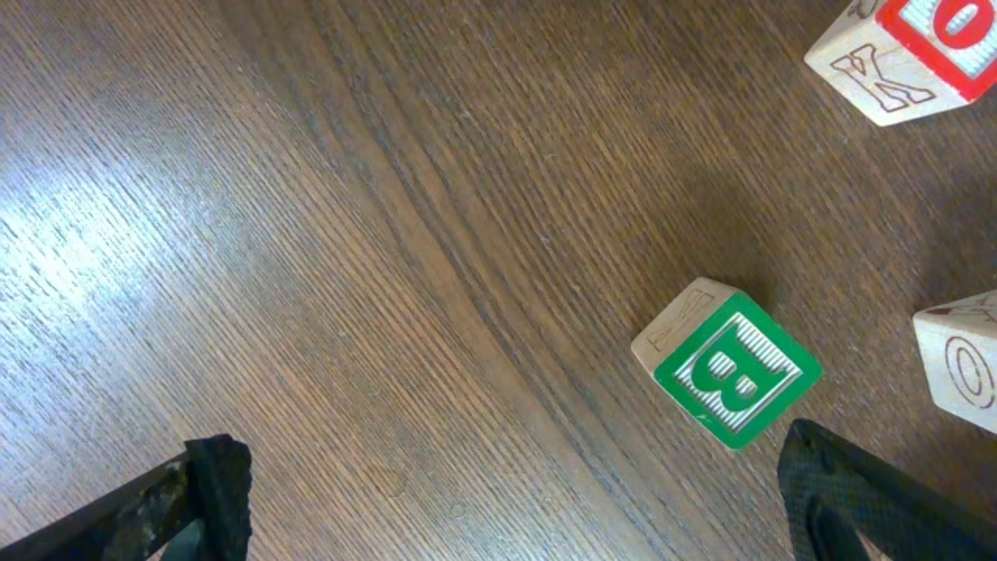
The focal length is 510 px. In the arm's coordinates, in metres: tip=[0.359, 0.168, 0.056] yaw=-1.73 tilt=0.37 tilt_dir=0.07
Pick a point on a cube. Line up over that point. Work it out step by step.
Cube: at (954, 326)
Spot straight below the gripper: (515, 369)
Error right in the image: about 0.118 m
Error up in the image: about 0.019 m
Image right, in the arm's axes = (cos(yaw), sin(yaw)) = (cos(-1.73), sin(-1.73)) = (-0.159, -0.987)
Image up, in the arm's axes = (-sin(yaw), cos(yaw)) = (0.987, -0.159)
Move = error right * image right + error up * image up = 0.118 * (-0.159, -0.987) + 0.019 * (0.987, -0.159) = (0.000, -0.119) m
Target = tip + move = (0.359, 0.168) + (0.000, -0.119) = (0.359, 0.049) m
Length of the move = sqrt(0.000^2 + (-0.119)^2) = 0.119 m
Already lined up (within 0.02 m)? 0.119 >= 0.02, so no
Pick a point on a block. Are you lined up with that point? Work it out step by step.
Block: at (905, 53)
Spot straight below the gripper: (515, 369)
Error right in the image: about 0.093 m
Error up in the image: about 0.086 m
Image right, in the arm's axes = (cos(yaw), sin(yaw)) = (cos(-1.73), sin(-1.73)) = (-0.159, -0.987)
Image up, in the arm's axes = (-sin(yaw), cos(yaw)) = (0.987, -0.159)
Move = error right * image right + error up * image up = 0.093 * (-0.159, -0.987) + 0.086 * (0.987, -0.159) = (0.070, -0.105) m
Target = tip + move = (0.359, 0.168) + (0.070, -0.105) = (0.429, 0.063) m
Length of the move = sqrt(0.070^2 + (-0.105)^2) = 0.126 m
Lined up (within 0.02 m)? 0.126 >= 0.02, so no
